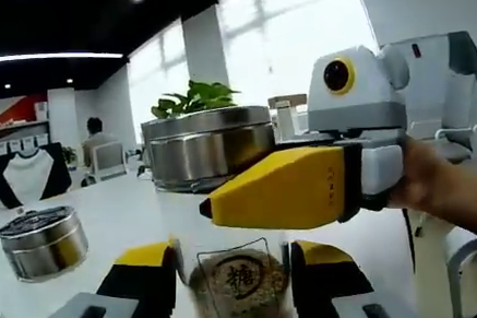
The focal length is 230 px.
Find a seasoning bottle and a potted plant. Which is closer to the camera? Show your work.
Seasoning bottle: pixel (230, 266), depth ~ 7.8 cm
Potted plant: pixel (195, 98), depth ~ 95.2 cm
Compare the depths: 7.8 < 95.2
Closer to the camera: seasoning bottle
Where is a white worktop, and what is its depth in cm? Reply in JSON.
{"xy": [392, 244], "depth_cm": 18.4}
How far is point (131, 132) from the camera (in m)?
4.14
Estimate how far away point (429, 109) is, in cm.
131.3
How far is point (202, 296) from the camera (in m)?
0.08
